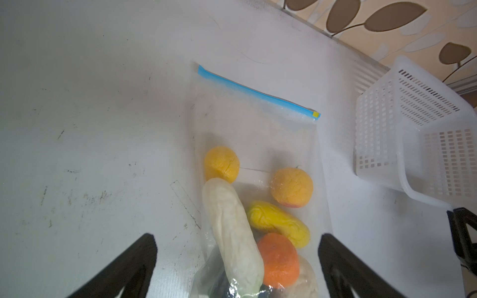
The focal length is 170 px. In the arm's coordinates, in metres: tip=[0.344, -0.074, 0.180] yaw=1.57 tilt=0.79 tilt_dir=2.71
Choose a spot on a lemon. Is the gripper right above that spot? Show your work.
Lemon: pixel (221, 160)
Spot straight below the gripper: (192, 213)
Offset right in the image: about 0.028 m
Offset up in the image: about 0.067 m
Image right, in the arm's axes = (cos(yaw), sin(yaw)) = (cos(1.57), sin(1.57)) = (0.001, 1.000)
Image up, in the arm's axes = (-sin(yaw), cos(yaw)) = (-1.000, 0.001)
Move = offset right * image right + offset up * image up = 0.028 * (0.001, 1.000) + 0.067 * (-1.000, 0.001) = (-0.067, 0.028) m
Target = tip + move = (0.344, -0.074) + (-0.067, 0.028) = (0.277, -0.046) m
Length of the move = sqrt((-0.067)^2 + 0.028^2) = 0.073 m
Lined up (within 0.02 m)? 0.073 >= 0.02, so no
